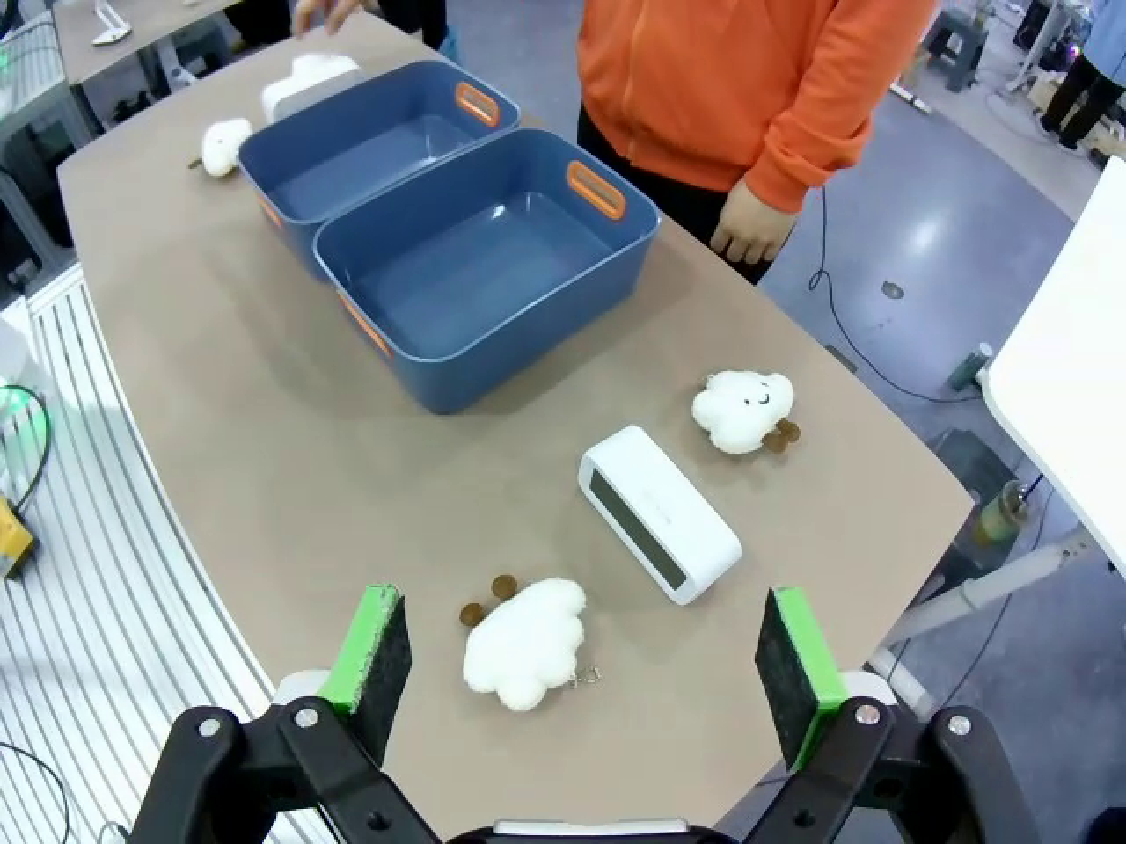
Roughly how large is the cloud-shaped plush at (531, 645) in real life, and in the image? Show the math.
Real size ≈ 10.1 cm
Edges: (473, 689), (584, 605)
Apparent size = sqrt((584 - 473)^2 + (689 - 605)^2) = 139 px
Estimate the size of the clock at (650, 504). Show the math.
Real size ≈ 13.3 cm
Edges: (599, 443), (714, 581)
Apparent size = sqrt((714 - 599)^2 + (581 - 443)^2) = 180 px
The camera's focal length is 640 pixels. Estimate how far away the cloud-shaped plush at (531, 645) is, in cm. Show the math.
Depth = focal length * real size / apparent size = 640 * 10.1 / 139 = 46.5 cm
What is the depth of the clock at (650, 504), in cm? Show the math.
Depth = focal length * real size / apparent size = 640 * 13.3 / 180 = 47.3 cm
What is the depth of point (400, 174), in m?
0.692
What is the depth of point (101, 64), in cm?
116.8
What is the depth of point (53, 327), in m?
0.758
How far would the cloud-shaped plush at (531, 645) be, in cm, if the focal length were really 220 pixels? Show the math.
Depth = focal length * real size / apparent size = 220 * 10.1 / 139 = 16.0 cm
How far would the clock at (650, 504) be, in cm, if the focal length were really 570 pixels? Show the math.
Depth = focal length * real size / apparent size = 570 * 13.3 / 180 = 42.1 cm
